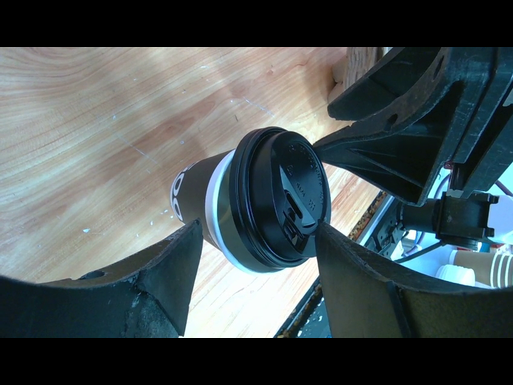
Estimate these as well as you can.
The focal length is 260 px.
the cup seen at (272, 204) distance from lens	132 mm
